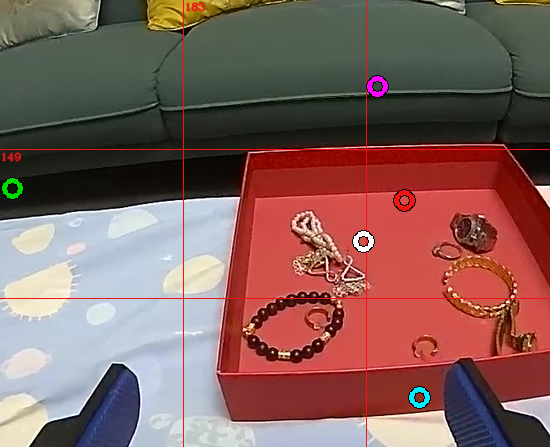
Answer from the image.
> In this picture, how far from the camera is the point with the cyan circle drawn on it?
About 25.3 cm.
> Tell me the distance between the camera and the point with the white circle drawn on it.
About 40.0 cm.
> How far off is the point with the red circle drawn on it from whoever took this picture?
About 44.1 cm.
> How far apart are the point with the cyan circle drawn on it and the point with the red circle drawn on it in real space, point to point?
About 22.5 cm.
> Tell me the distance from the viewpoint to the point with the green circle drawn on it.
About 136.3 cm.
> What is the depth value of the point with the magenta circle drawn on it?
About 88.6 cm.
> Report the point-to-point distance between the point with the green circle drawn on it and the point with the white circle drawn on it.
About 131.3 cm.
